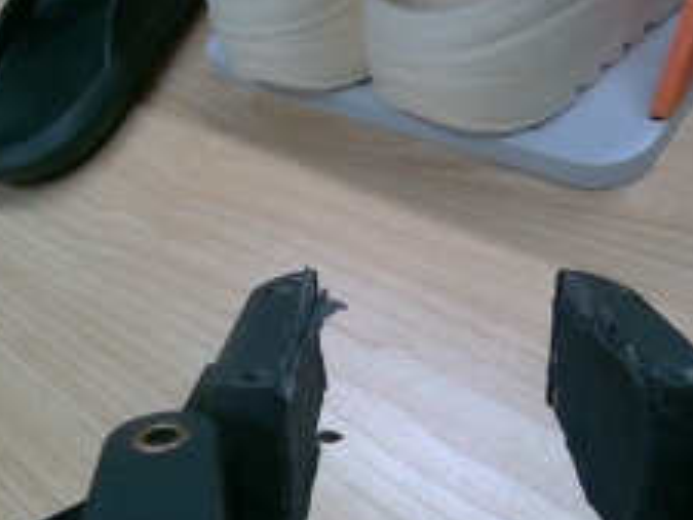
Give the depth of point (623, 183) relative to the camera.
[A] 24.0 cm [B] 36.0 cm
[A]
Out of point (297, 330) and point (63, 112), which one is the farther away?
[A] point (297, 330) [B] point (63, 112)
[B]
Does point (303, 201) appear closer to the camera than point (84, 192) in this picture?
[A] No [B] Yes
[B]
Kindly provide the distance between point (63, 112) and point (84, 192).
[A] 4.2 cm [B] 7.5 cm [C] 13.4 cm [D] 2.4 cm
[A]
